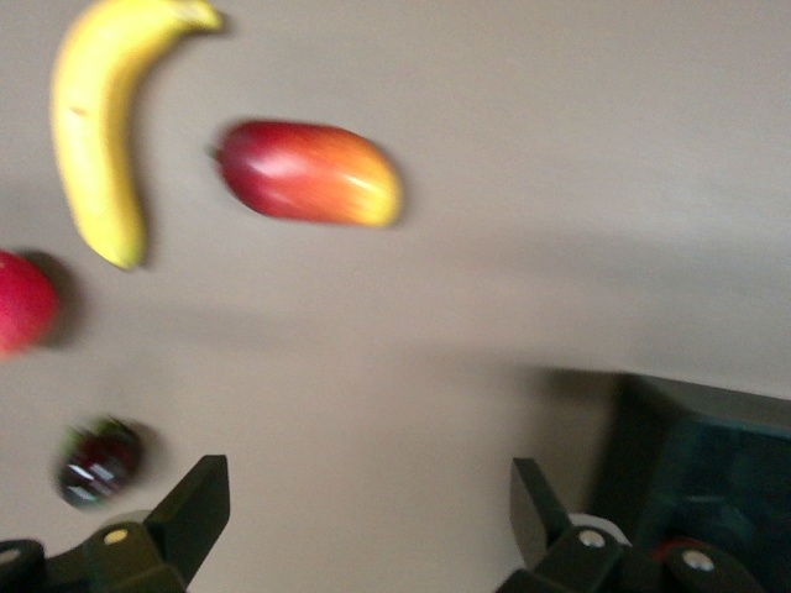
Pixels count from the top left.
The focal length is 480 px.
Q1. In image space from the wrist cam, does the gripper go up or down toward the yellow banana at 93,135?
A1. It's up.

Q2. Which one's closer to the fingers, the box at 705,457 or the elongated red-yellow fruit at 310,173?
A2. The elongated red-yellow fruit.

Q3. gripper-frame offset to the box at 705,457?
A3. Measured from the fingertips in the gripper frame, the box at 705,457 lies 24.7 centimeters right, 7.6 centimeters down and 19.9 centimeters forward.

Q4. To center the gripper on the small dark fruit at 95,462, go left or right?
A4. Left, no doubt.

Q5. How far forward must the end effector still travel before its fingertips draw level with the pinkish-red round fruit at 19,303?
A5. Roughly 16.6 centimeters ahead of the tips.

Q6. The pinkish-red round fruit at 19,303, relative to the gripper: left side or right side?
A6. Left for the pinkish-red round fruit at 19,303.

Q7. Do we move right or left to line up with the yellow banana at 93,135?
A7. Looks like left.

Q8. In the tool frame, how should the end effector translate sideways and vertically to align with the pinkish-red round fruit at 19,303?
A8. It's 25.1 centimeters left and 4.7 centimeters up in the gripper's frame.

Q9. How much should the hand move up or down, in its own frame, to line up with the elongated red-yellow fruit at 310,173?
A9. Move the gripper 12.9 centimeters up.

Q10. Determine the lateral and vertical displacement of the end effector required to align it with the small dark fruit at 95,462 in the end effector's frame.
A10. The alignment correction needed for the small dark fruit at 95,462 in the gripper frame is 21.4 centimeters left and 7.2 centimeters down.

